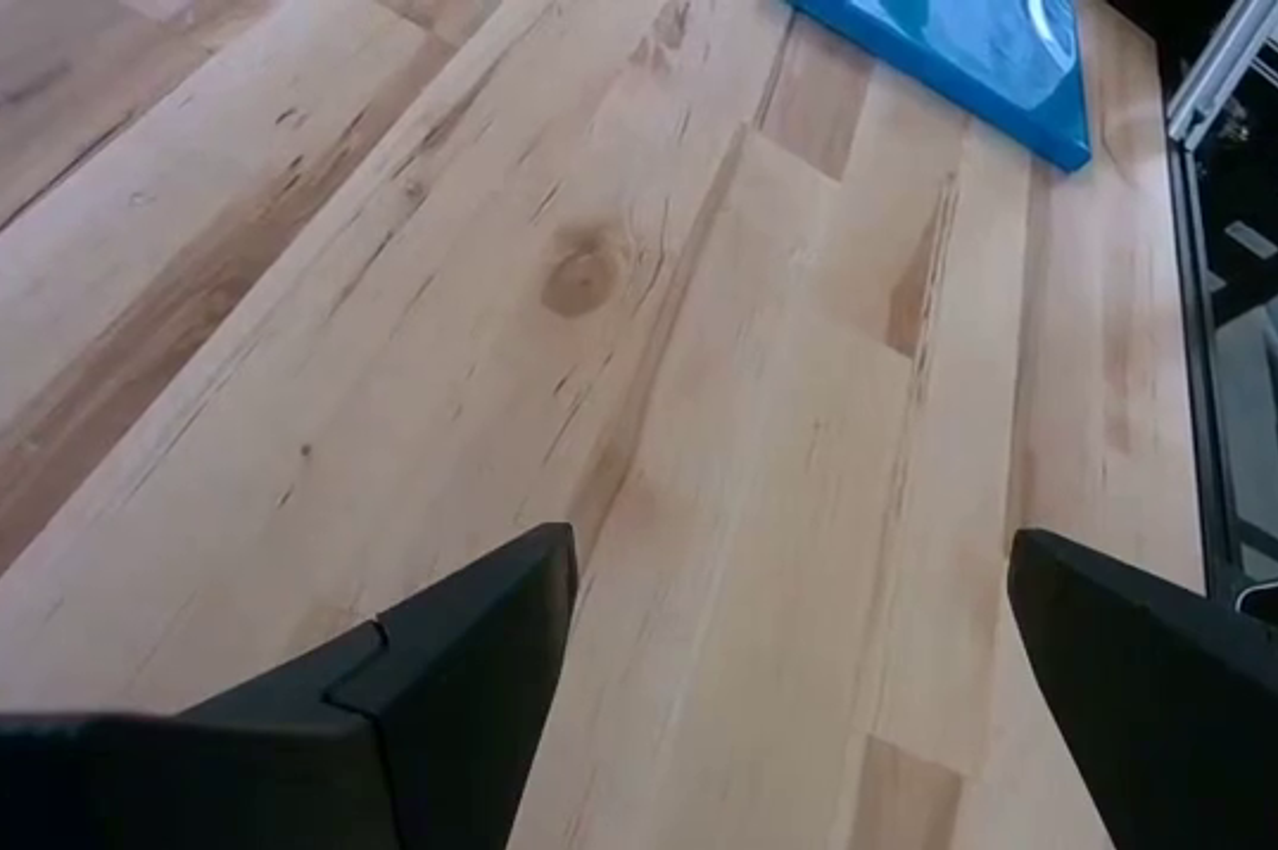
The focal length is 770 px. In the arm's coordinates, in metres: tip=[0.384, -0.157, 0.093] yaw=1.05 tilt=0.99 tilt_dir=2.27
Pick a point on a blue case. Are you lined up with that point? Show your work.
Blue case: pixel (987, 48)
Going straight down, the gripper lands at: (609, 695)
Gap right in the picture ≈ 0.146 m
Gap up in the picture ≈ 0.310 m
Picture right, in the arm's axes = (cos(yaw), sin(yaw)) = (cos(1.05), sin(1.05)) = (0.498, 0.867)
Picture up, in the arm's axes = (-sin(yaw), cos(yaw)) = (-0.867, 0.498)
Move = gap right × picture right + gap up × picture up = 0.146 × (0.498, 0.867) + 0.310 × (-0.867, 0.498) = (-0.196, 0.281) m
Goal = tip + move = (0.384, -0.157) + (-0.196, 0.281) = (0.188, 0.124) m
Length of the move = √((-0.196)² + 0.281²) = 0.343 m
Lined up (within 0.02 m)? 0.343 ≥ 0.02, so no
